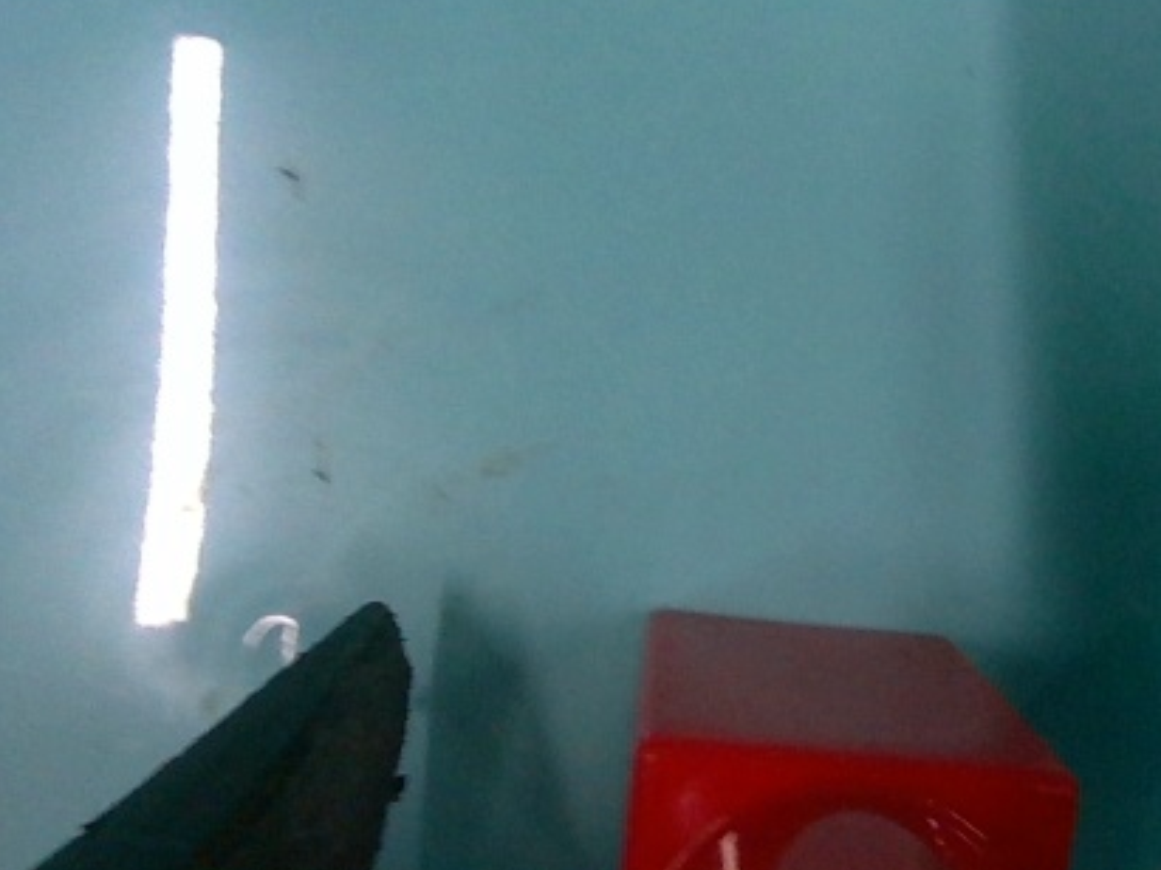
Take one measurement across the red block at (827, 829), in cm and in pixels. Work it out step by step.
Real size ≈ 3.3 cm
Edge pixels: (625, 829), (1074, 829)
Size in the image = 1074 - 625 = 449 px
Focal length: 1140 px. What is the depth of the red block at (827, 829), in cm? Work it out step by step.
Depth = focal length * real size / size in the image = 1140 * 3.3 / 449 = 8.4 cm
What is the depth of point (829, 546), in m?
0.114
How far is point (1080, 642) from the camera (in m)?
0.116
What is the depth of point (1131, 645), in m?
0.117
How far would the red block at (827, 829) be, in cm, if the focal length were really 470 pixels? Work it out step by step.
Depth = focal length * real size / size in the image = 470 * 3.3 / 449 = 3.5 cm
